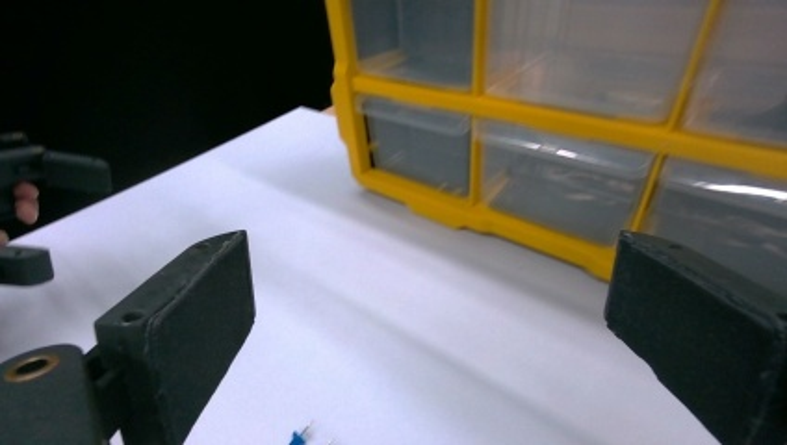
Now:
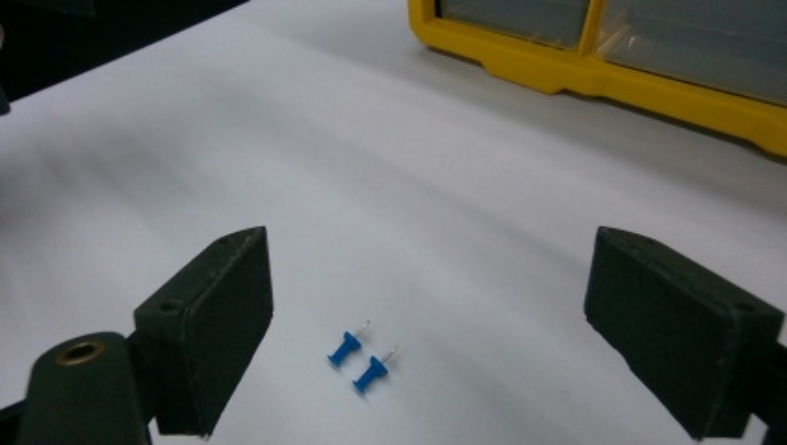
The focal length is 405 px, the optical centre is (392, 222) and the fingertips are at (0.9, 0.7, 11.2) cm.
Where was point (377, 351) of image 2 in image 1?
out of view
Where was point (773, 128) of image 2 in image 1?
[594, 261]
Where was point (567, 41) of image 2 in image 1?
[463, 192]
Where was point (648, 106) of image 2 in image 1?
[522, 241]
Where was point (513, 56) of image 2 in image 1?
[427, 202]
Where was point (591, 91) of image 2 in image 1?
[483, 229]
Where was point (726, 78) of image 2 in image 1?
[565, 225]
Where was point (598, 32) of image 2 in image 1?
[483, 188]
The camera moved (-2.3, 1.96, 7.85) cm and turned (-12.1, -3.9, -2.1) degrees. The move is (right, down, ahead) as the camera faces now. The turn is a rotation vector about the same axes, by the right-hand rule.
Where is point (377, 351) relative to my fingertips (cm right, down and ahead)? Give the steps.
Same point in image 1: out of view, so can't triangulate
Depth by eye ≈ 16.5 cm
Right of the camera = (x - centre x) · depth / focal length = (377 - 392) · 16.5 / 405 = -0.6 cm
Down from the camera = (y - centre y) · depth / focal length = (351 - 222) · 16.5 / 405 = 5.3 cm
From the fingertips = (right, down, depth) - fingertips = (-0.6, 5.3, 16.5) - (0.9, 0.7, 11.2) = (-1.5, 4.6, 5.3) cm
Between the fingers? no
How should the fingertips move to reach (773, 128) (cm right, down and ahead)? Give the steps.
Same point in image 1: (594, 261)
Lens distortion: small
Corrected for the turn = (594, 261) rotated by (12.1, 3.9, 2.1) degrees = (630, 183)
Parallax in x = 630 - 773 = -143 px
Pixels from centre = 630 - 392 = 238 px
Depth = (focal length · move right - pixels from centre · move ahead) / parallax = (405 · (-2.3) - 238 · 7.85) / (-143) = (-931.5 - 1868.3) / (-143) = -2799.8 / (-143) = 19.6 cm
Right of the camera ≈ 18.6 cm
Down from the camera ≈ -4.6 cm
From the fingertips = (right, down, depth) - fingertips = (18.6, -4.6, 19.6) - (0.9, 0.7, 11.2) = (17.7, -5.3, 8.4) cm
Between the fingers? no
